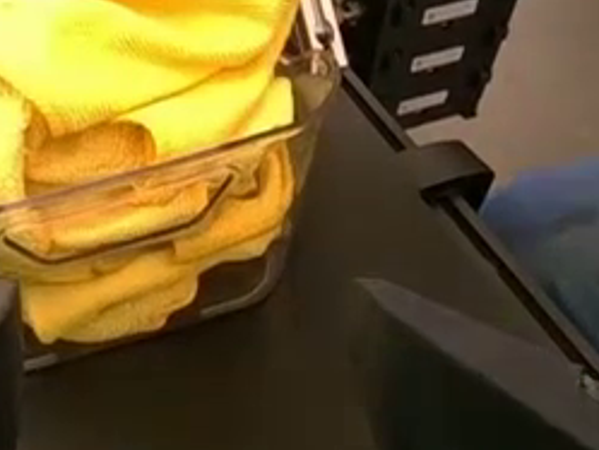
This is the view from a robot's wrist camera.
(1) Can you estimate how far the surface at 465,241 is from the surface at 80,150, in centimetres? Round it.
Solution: I get 19 cm.
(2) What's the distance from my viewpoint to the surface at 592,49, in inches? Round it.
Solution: It's roughly 71 in from the lens.
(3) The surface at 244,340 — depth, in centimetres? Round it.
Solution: Roughly 32 cm.
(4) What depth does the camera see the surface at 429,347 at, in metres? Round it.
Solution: The surface at 429,347 sits about 0.09 m away.
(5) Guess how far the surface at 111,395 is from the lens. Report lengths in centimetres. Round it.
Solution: Roughly 30 cm from the viewpoint.
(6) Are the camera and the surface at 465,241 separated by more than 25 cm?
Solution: Yes
